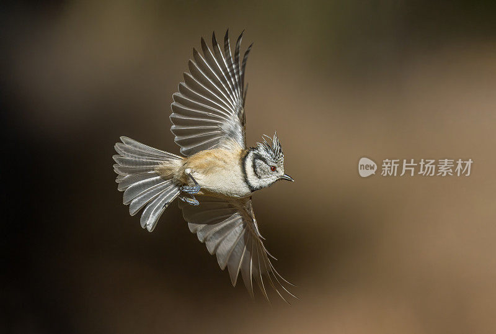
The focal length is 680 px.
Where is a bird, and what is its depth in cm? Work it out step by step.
Pixel: (209, 169)
Edge pixels: (193, 49), (252, 297)
Size in pixels = √((252 − 193)² + (297 − 49)²) = 255 px
True size ≈ 15.8 cm
Distance = focal length × true size ÷ size in pixels = 680 × 15.8 ÷ 255 = 42.1 cm
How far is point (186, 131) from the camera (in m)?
0.421
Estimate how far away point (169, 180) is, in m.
0.429
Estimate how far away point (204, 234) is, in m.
0.457
